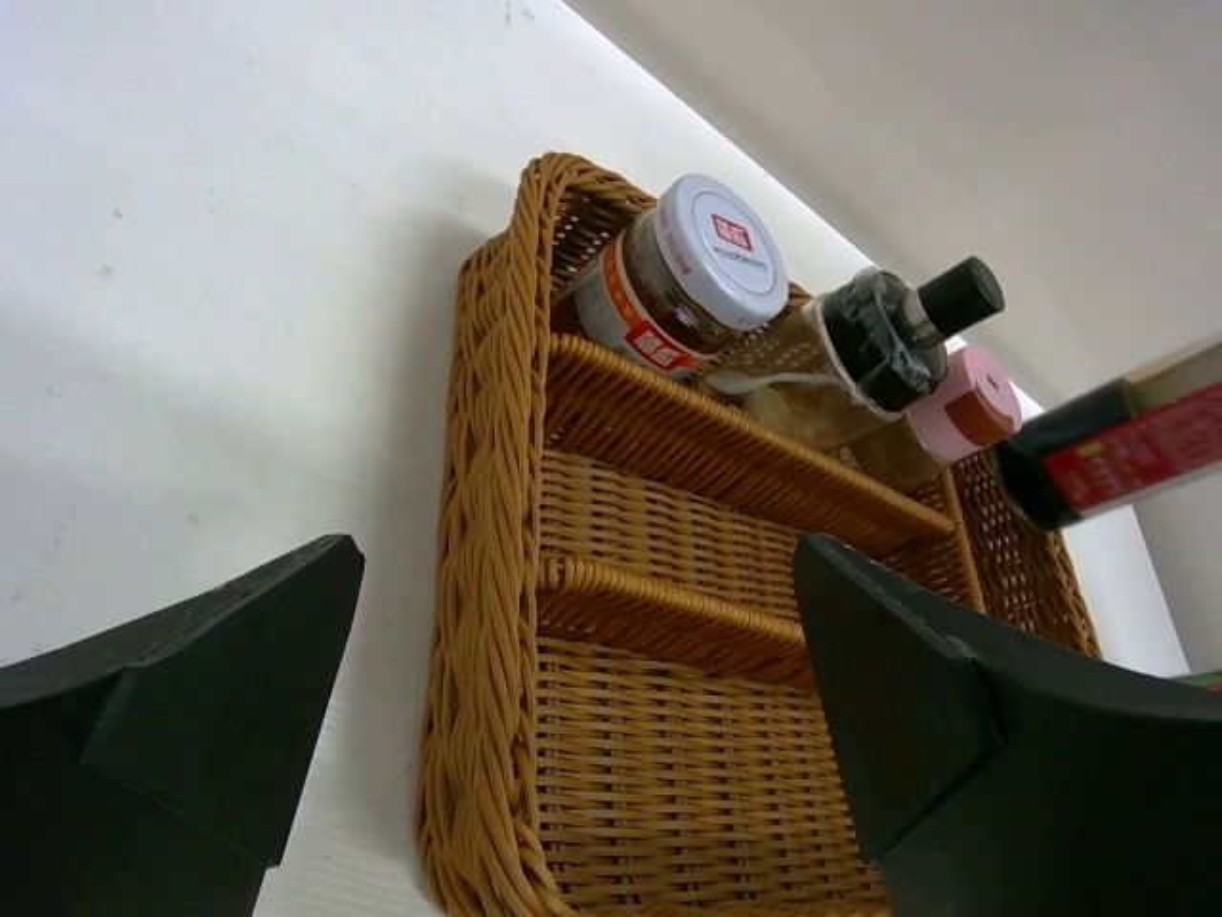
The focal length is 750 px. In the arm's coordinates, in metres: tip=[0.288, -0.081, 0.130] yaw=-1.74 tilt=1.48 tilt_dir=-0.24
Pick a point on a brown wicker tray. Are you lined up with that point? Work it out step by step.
Brown wicker tray: at (631, 759)
Going straight down, the gripper lands at: (348, 689)
Gap right in the picture ≈ 0.104 m
Gap up in the picture ≈ -0.010 m
Picture right, in the arm's axes = (cos(yaw), sin(yaw)) = (cos(-1.74), sin(-1.74)) = (-0.168, -0.986)
Picture up, in the arm's axes = (-sin(yaw), cos(yaw)) = (0.986, -0.168)
Move = gap right × picture right + gap up × picture up = 0.104 × (-0.168, -0.986) + (-0.010) × (0.986, -0.168) = (-0.027, -0.101) m
Target = tip + move = (0.288, -0.081) + (-0.027, -0.101) = (0.261, -0.182) m
Distance to move = √((-0.027)² + (-0.101)²) = 0.105 m
Lined up (within 0.02 m)? 0.105 ≥ 0.02, so no
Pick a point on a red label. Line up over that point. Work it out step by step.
Red label: at (1173, 440)
Going straight down, the gripper lands at: (348, 689)
Gap right in the picture ≈ 0.325 m
Gap up in the picture ≈ 0.139 m
Picture right, in the arm's axes = (cos(yaw), sin(yaw)) = (cos(-1.74), sin(-1.74)) = (-0.168, -0.986)
Picture up, in the arm's axes = (-sin(yaw), cos(yaw)) = (0.986, -0.168)
Move = gap right × picture right + gap up × picture up = 0.325 × (-0.168, -0.986) + 0.139 × (0.986, -0.168) = (0.082, -0.344) m
Target = tip + move = (0.288, -0.081) + (0.082, -0.344) = (0.370, -0.425) m
Distance to move = √(0.082² + (-0.344)²) = 0.354 m
Lined up before the move (within 0.02 m)? 0.354 ≥ 0.02, so no
